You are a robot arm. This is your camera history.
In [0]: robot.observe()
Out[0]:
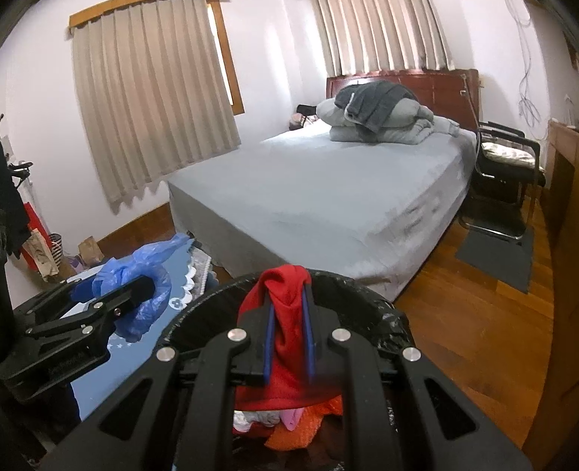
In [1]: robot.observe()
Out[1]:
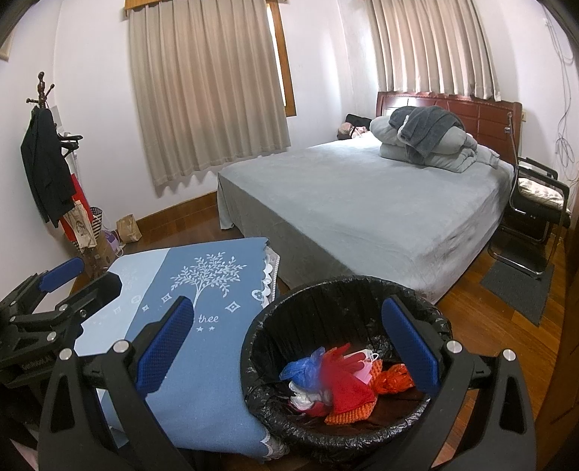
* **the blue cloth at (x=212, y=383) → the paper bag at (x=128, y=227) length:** 2188 mm
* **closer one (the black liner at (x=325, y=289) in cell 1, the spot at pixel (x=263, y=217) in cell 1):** the black liner at (x=325, y=289) in cell 1
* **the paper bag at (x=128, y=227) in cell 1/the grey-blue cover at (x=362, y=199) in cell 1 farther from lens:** the paper bag
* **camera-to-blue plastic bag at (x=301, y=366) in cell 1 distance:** 393 mm
